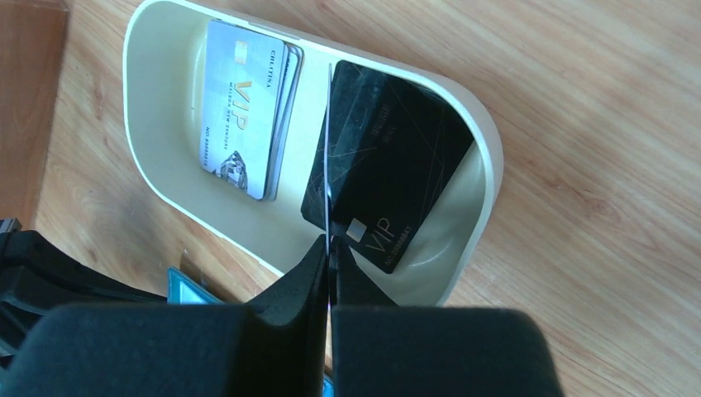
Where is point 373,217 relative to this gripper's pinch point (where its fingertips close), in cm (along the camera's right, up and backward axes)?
(1.8, 0.9, -2.1)

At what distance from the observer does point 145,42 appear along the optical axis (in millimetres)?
185

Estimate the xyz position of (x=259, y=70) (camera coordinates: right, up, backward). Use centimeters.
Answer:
(-4.5, 6.5, -18.4)

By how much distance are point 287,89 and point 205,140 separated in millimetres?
70

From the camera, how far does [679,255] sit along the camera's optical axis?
123mm

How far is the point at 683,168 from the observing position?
11.7cm

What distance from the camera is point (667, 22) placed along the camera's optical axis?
0.110m

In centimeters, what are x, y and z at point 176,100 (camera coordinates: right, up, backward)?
(-10.4, 5.9, -21.6)

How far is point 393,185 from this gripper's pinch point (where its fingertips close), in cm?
3.8

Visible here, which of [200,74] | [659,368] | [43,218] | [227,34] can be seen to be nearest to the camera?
[659,368]

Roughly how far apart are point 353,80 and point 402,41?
0.087 feet

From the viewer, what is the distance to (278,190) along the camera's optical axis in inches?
7.96

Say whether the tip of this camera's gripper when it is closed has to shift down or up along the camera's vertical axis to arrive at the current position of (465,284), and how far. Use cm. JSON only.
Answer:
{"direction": "down", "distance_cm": 2.2}

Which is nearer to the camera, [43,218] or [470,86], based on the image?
[470,86]

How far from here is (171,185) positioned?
0.201m

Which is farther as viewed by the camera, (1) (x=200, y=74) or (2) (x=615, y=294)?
(1) (x=200, y=74)

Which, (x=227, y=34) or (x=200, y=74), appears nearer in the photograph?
(x=227, y=34)

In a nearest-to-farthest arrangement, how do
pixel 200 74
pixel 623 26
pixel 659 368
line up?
pixel 623 26, pixel 659 368, pixel 200 74

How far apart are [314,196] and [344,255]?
7.8 cm

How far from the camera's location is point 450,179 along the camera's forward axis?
0.152 m

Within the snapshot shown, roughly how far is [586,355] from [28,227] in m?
0.548

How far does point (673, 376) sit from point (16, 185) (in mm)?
519

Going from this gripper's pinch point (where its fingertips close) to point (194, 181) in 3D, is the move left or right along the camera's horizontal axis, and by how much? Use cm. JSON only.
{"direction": "left", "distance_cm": 8.5}

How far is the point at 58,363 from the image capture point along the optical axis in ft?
0.099

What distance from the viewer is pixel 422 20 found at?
145 mm

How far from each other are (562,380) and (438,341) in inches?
6.55

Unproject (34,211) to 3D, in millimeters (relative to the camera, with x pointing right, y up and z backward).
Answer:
(-358, -17, -403)
